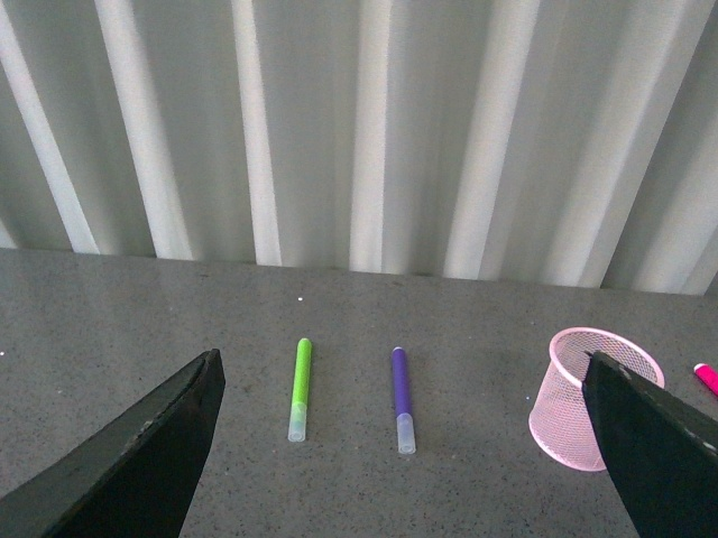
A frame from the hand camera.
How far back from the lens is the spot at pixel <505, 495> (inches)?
14.9in

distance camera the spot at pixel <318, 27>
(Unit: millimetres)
526mm

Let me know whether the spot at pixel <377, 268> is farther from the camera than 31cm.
Yep

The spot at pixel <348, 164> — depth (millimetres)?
616mm

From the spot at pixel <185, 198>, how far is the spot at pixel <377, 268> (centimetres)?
29.6cm

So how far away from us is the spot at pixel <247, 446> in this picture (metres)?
0.408m

